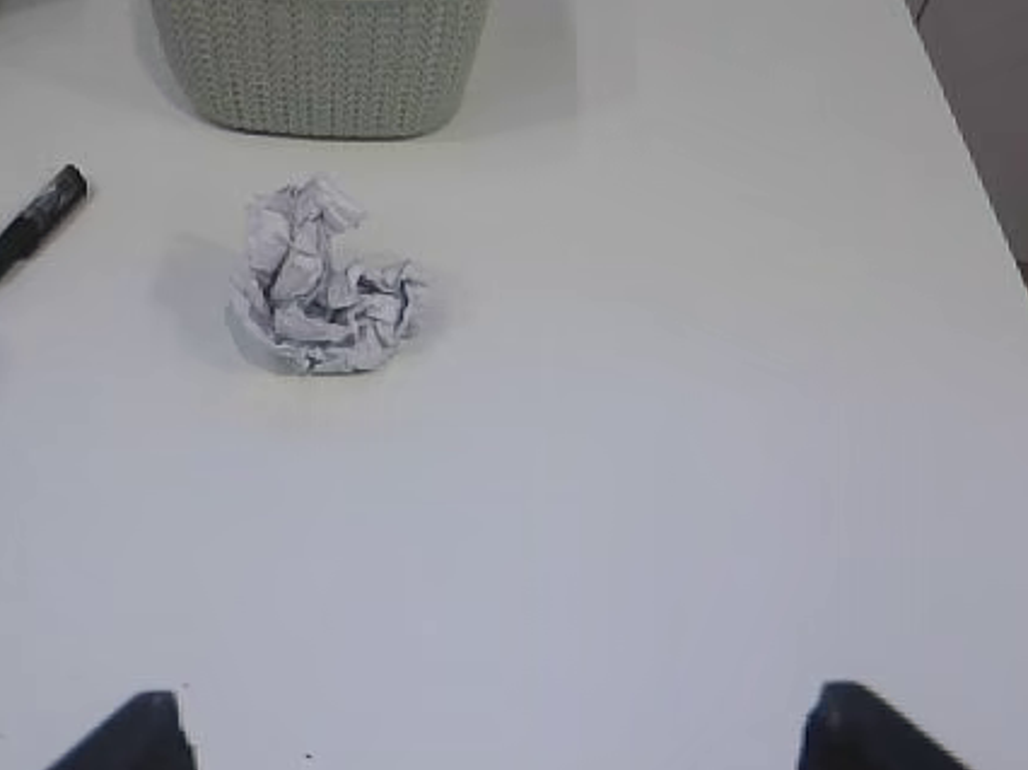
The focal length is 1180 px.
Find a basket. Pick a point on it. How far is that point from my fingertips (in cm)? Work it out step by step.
Where the fingertips would meet: at (493, 720), depth ≈ 12.1 cm
Basket: at (298, 37), depth ≈ 48.0 cm
Ahead = object depth - fingertip depth = 48.0 - 12.1 = 35.9 cm
Right of the fingertips ≈ -8.2 cm
Down from the fingertips ≈ -20.1 cm
Straight-line distance = √(ahead² + right² + down²) = √(35.9² + (-8.2)² + (-20.1)²) = 42.0 cm
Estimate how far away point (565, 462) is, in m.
0.429
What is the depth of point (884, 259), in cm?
52.3
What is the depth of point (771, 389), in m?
0.463
